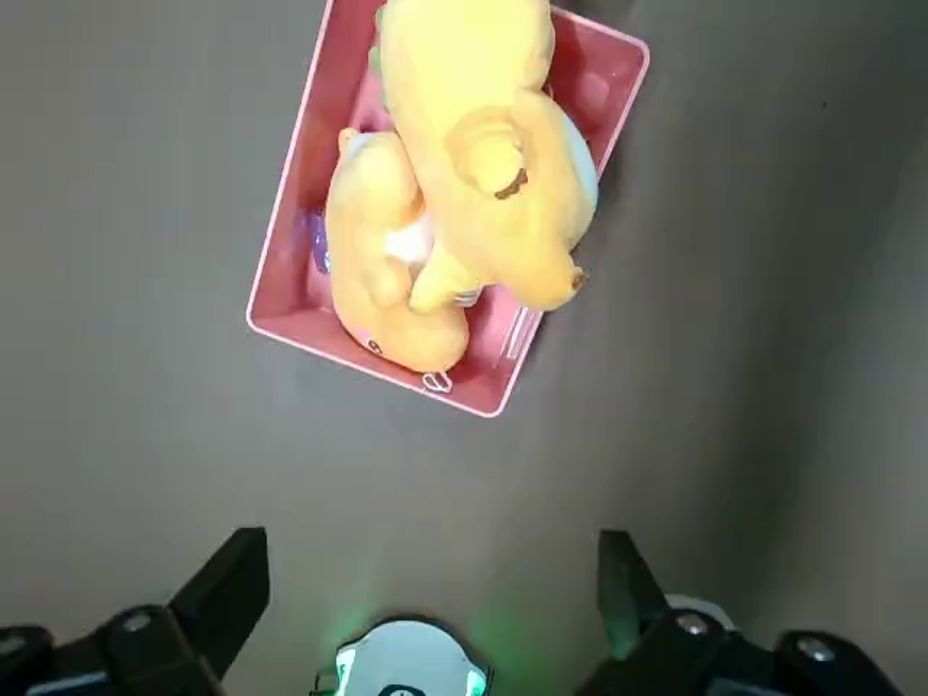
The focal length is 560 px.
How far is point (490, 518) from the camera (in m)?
0.637
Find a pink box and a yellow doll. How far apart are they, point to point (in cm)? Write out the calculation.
Pink box: pixel (601, 64), depth ~ 45.8 cm
Yellow doll: pixel (374, 210), depth ~ 42.4 cm
Gap across the image ~ 22.1 cm
Depth gap = 45.8 - 42.4 = 3.4 cm
Straight-line distance = sqrt(gap across the image**2 + depth gap**2) = sqrt(22.1**2 + 3.4**2) = 22.4 cm
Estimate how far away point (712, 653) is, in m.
0.088
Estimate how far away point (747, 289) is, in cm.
54.7
